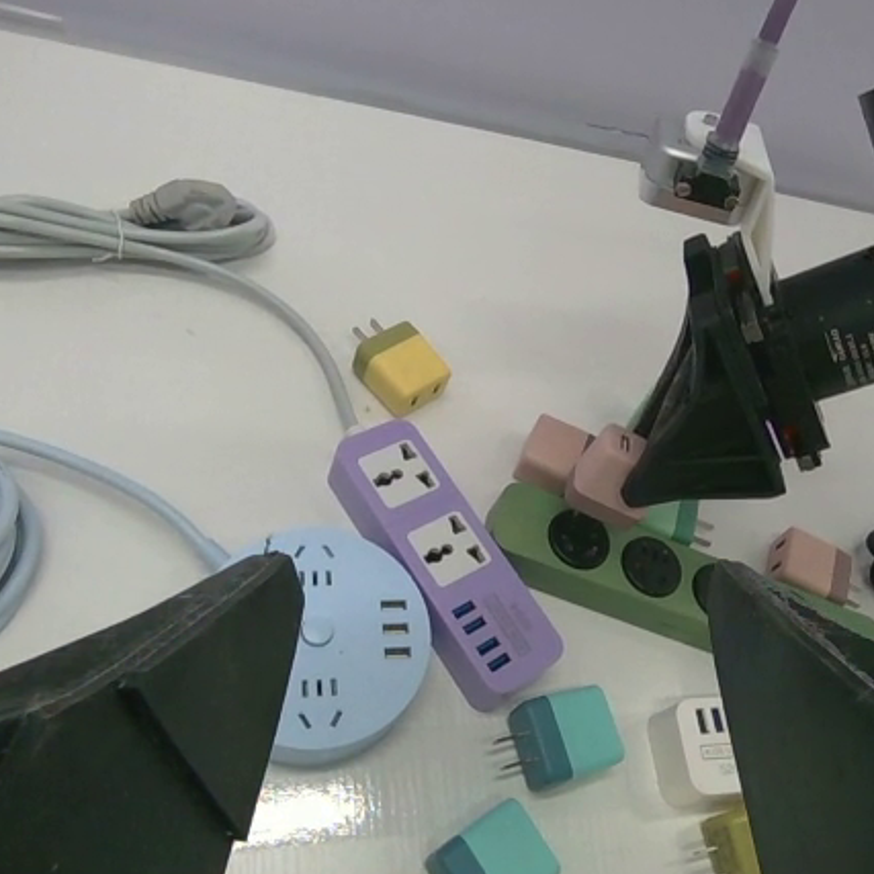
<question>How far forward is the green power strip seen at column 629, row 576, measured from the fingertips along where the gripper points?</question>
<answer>15.8 centimeters.</answer>
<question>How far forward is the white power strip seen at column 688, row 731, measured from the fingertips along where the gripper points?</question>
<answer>7.7 centimeters.</answer>
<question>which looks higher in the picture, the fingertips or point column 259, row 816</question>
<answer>The fingertips.</answer>
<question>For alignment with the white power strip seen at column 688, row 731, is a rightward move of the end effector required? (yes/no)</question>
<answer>Yes.</answer>
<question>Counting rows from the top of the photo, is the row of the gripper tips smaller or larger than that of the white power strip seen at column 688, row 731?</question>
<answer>Smaller.</answer>
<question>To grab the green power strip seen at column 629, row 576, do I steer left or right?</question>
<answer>Right.</answer>
